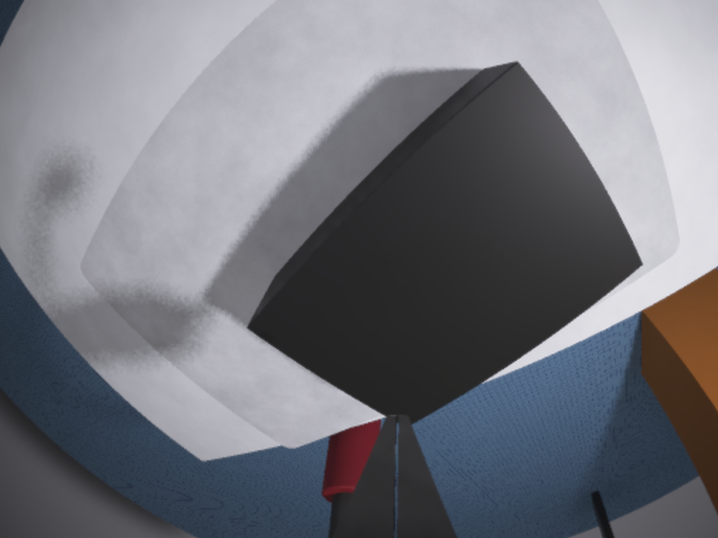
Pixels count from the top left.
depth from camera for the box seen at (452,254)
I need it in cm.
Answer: The box seen at (452,254) sits about 17.9 cm away.
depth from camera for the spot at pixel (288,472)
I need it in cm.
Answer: The spot at pixel (288,472) sits about 172.2 cm away.
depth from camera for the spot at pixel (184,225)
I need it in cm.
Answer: The spot at pixel (184,225) sits about 26.3 cm away.
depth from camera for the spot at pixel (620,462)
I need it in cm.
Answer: The spot at pixel (620,462) sits about 158.3 cm away.
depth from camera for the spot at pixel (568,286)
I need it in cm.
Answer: The spot at pixel (568,286) sits about 18.1 cm away.
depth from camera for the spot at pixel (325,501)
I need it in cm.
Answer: The spot at pixel (325,501) sits about 192.0 cm away.
